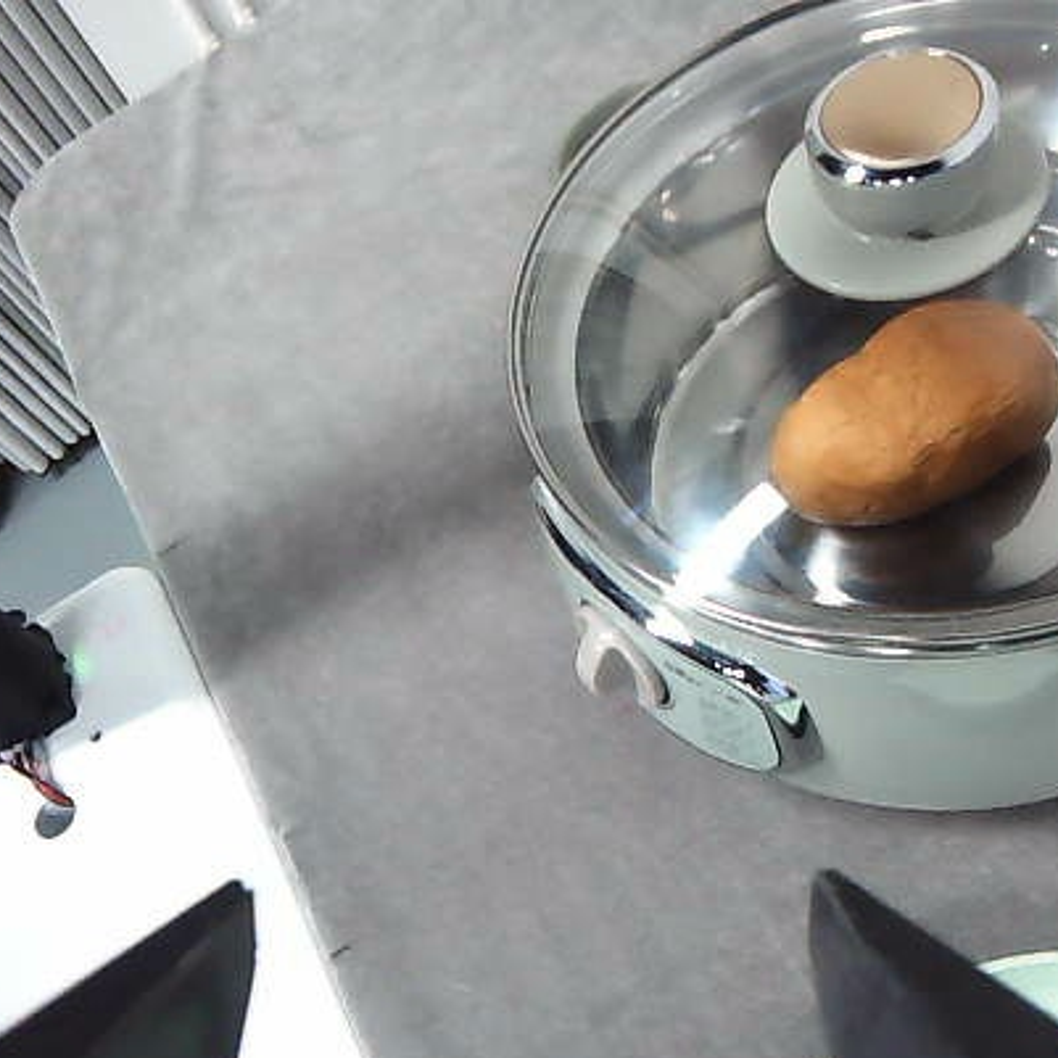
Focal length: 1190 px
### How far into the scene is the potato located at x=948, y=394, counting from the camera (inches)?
about 14.2 inches

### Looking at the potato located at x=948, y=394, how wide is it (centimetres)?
about 5.7 centimetres

